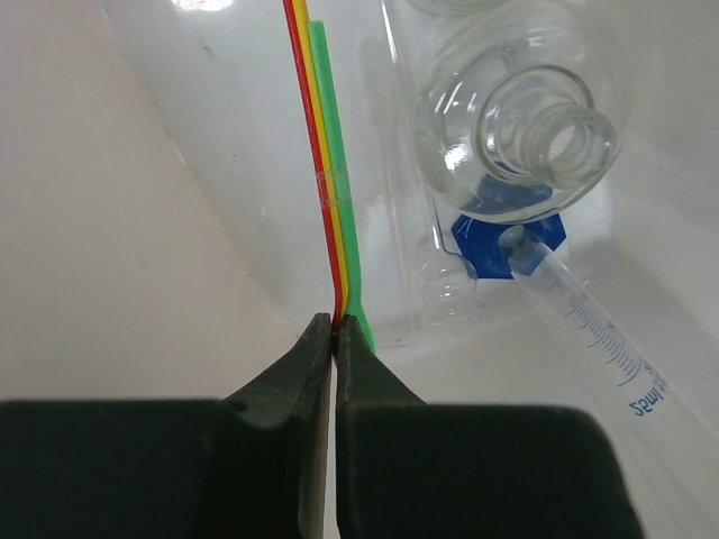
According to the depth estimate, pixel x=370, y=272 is 241mm from the camera.
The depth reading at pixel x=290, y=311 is 252mm.
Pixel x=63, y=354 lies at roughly 118mm from the camera.
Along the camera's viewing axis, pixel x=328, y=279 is 243mm out.
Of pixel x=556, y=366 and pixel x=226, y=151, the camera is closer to pixel x=226, y=151.
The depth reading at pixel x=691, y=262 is 184mm.
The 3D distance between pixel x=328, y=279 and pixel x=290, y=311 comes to 31mm.
